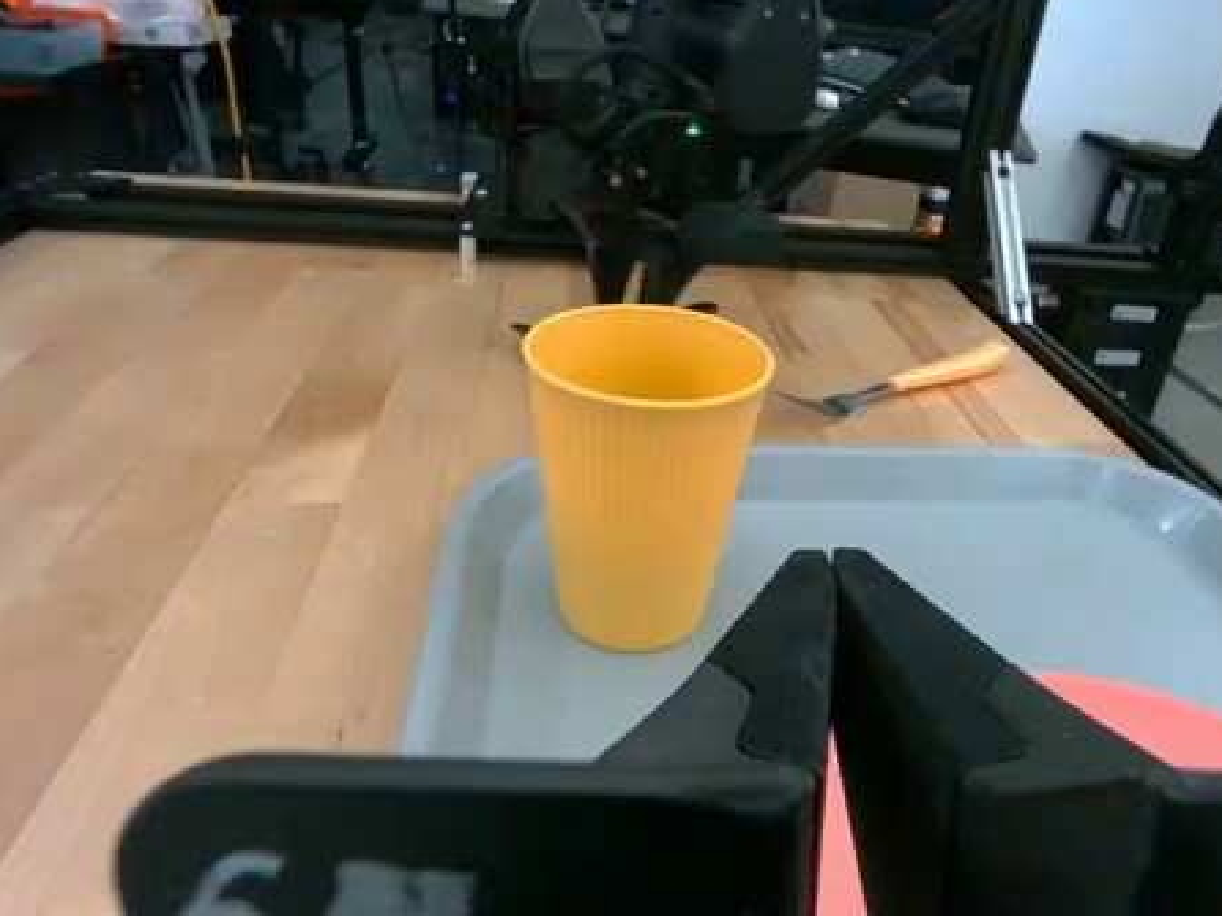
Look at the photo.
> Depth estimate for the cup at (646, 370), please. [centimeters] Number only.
32.6
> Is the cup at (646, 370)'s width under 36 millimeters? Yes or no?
no
